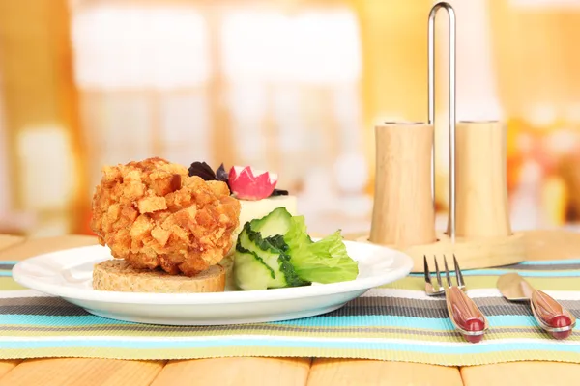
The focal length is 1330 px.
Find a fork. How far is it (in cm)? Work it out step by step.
Pixel: (457, 302)
Opposite edges: (425, 256), (480, 340)
Size in pixels = sqrt((480 - 425)**2 + (340 - 256)**2) = 100 px
Real size ~ 5.7 cm
Distance from the camera = focal length * real size / size in pixels = 1330 * 5.7 / 100 = 75.8 cm
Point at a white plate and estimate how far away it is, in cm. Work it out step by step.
Pixel: (204, 305)
Opposite edges: (18, 282), (410, 270)
Size in pixels = sqrt((410 - 18)**2 + (282 - 270)**2) = 392 px
Real size ~ 23.0 cm
Distance from the camera = focal length * real size / size in pixels = 1330 * 23.0 / 392 = 78.0 cm
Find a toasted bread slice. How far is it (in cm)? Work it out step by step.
Pixel: (155, 279)
Opposite edges: (93, 276), (224, 283)
Size in pixels = sqrt((224 - 93)**2 + (283 - 276)**2) = 131 px
Real size ~ 7.9 cm
Distance from the camera = focal length * real size / size in pixels = 1330 * 7.9 / 131 = 80.2 cm
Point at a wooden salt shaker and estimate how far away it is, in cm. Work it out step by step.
Pixel: (403, 185)
Opposite edges: (402, 246), (404, 123)
Size in pixels = sqrt((404 - 402)**2 + (246 - 123)**2) = 123 px
Real size ~ 9.6 cm
Distance from the camera = focal length * real size / size in pixels = 1330 * 9.6 / 123 = 103.8 cm
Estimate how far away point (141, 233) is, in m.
0.79
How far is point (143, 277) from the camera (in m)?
0.80
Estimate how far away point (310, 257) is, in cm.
80.9
